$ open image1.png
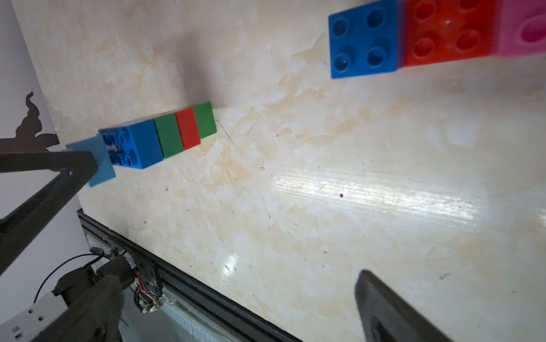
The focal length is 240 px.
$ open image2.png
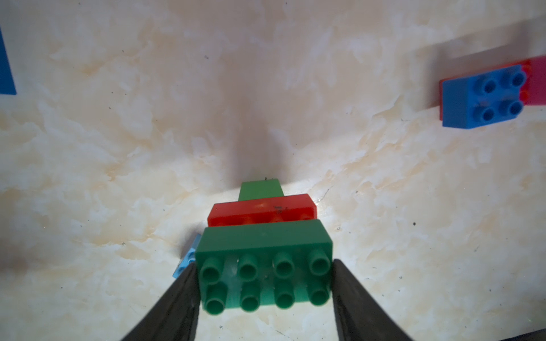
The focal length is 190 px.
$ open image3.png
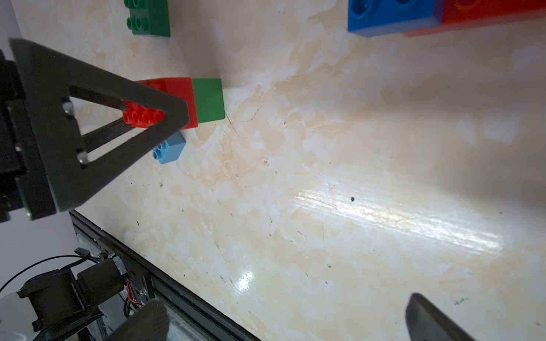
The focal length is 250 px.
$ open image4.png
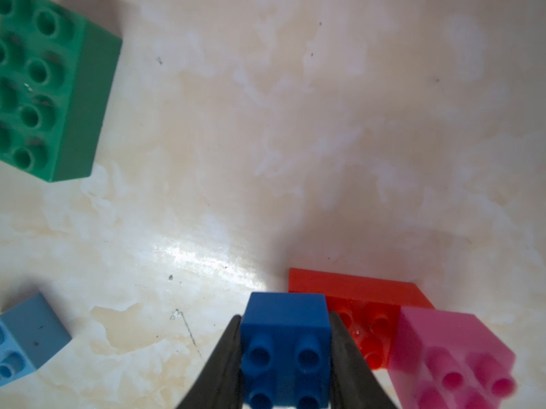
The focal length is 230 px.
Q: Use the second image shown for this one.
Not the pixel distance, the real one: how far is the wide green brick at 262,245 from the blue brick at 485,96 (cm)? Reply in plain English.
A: The estimated distance from the blue brick at 485,96 to the wide green brick at 262,245 is 16.4cm.
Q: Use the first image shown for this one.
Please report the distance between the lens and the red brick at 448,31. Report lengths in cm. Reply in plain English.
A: The camera sees the red brick at 448,31 at a depth of 12.5cm.
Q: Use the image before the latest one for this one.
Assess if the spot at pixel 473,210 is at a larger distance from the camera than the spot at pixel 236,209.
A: No.
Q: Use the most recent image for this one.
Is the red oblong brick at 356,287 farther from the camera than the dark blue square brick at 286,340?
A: Yes.
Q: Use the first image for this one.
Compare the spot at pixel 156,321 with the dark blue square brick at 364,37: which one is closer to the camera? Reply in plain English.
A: Checking the spot at pixel 156,321 against the dark blue square brick at 364,37, the one with less depth is the dark blue square brick at 364,37.
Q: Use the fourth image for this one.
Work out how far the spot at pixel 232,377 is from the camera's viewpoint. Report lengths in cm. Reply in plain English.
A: The spot at pixel 232,377 is at a depth of 7.0cm.
